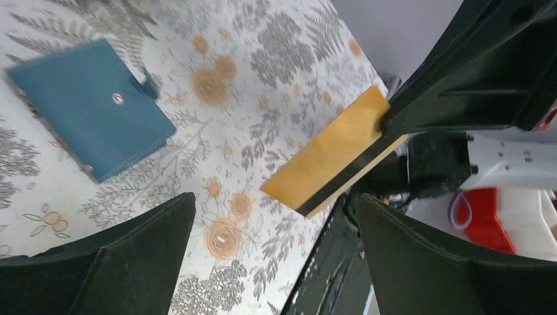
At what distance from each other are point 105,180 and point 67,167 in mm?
28

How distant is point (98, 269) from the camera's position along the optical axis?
6.9 cm

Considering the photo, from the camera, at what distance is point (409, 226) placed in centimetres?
9.4

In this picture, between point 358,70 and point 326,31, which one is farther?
point 358,70

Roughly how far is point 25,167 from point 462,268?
275 millimetres

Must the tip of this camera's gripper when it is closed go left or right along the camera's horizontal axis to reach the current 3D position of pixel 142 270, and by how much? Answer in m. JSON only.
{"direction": "left", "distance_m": 0.043}

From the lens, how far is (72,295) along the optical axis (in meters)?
0.06

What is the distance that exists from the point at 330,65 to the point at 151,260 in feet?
1.53

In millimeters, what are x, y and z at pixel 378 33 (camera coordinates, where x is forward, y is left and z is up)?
(611, -214, 276)

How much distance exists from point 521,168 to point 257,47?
373 mm

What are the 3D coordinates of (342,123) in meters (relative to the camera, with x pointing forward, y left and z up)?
(0.149, -0.033, 0.019)

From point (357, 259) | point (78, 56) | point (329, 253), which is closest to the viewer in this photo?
point (78, 56)

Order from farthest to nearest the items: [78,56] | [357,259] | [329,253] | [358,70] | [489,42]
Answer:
[358,70] → [357,259] → [329,253] → [78,56] → [489,42]

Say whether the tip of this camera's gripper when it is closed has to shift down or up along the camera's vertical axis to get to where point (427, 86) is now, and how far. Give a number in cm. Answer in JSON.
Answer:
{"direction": "up", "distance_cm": 5.8}

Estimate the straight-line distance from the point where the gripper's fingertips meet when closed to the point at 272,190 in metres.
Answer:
0.01

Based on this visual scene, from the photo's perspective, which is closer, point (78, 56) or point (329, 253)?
point (78, 56)

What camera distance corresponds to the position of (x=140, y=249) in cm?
9.0

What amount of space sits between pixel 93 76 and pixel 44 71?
0.03 m

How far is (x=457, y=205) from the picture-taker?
693 millimetres

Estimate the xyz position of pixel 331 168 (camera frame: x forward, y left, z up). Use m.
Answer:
(0.165, -0.030, -0.005)

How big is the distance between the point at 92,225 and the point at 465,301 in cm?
25.4

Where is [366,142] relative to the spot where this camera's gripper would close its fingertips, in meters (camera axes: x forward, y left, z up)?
(0.013, -0.052, 0.029)

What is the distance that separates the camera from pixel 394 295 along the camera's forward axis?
0.10 meters

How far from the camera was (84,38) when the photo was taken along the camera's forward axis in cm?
25.7

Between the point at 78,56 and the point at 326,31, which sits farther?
the point at 326,31

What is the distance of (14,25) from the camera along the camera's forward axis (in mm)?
227

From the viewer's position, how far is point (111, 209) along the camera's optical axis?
0.24m
